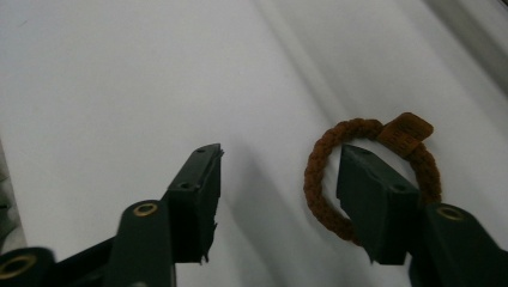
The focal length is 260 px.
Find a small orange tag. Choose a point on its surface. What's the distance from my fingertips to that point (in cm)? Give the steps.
Where the fingertips would meet: pixel (274, 163), depth ≈ 11.2 cm
Small orange tag: pixel (407, 129), depth ≈ 10.4 cm
Forward = object depth - fingertip depth = 10.4 - 11.2 = -0.8 cm
Right of the fingertips ≈ 5.3 cm
Down from the fingertips ≈ -1.4 cm
Straight-line distance = √(forward² + right² + down²) = √((-0.8)² + 5.3² + (-1.4)²) = 5.5 cm
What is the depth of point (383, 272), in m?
0.102
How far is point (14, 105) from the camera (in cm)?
14.4
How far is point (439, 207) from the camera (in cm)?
6.5
